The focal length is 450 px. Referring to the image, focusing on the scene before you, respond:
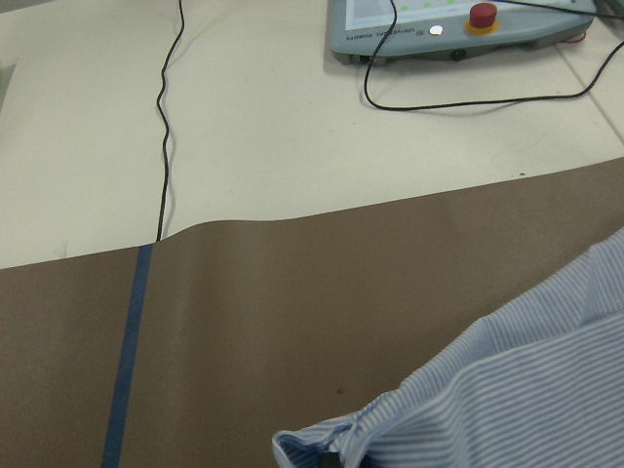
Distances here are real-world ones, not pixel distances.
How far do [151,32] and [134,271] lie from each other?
15.46 inches

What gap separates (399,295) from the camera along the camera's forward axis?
0.804ft

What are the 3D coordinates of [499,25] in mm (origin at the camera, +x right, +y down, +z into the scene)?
(167, -188, 403)

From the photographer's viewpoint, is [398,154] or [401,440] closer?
[401,440]

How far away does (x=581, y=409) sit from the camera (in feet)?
0.627

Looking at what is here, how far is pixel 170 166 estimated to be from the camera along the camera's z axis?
405 mm

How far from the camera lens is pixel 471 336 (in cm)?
20.2

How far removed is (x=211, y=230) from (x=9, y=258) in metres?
0.165

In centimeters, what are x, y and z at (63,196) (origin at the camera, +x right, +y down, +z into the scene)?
(-21.5, -3.5, 39.2)

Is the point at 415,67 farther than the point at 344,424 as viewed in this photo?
Yes

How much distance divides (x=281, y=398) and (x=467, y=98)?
0.300 meters

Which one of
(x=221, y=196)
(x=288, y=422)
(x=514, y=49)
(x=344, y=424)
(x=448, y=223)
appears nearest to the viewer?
(x=344, y=424)

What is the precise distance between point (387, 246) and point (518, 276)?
71 mm

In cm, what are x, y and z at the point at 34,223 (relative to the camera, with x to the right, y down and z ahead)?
(-22.2, -1.0, 36.2)

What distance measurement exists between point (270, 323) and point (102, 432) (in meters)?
0.101

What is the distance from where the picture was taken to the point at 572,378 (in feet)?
0.642

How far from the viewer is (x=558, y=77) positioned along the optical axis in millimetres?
389

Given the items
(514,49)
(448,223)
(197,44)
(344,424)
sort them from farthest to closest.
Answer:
(197,44)
(514,49)
(448,223)
(344,424)

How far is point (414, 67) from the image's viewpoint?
0.429m

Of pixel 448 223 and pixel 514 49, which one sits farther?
pixel 514 49

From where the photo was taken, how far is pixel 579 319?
21.0 cm

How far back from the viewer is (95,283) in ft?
0.941

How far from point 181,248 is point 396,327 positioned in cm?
14.4
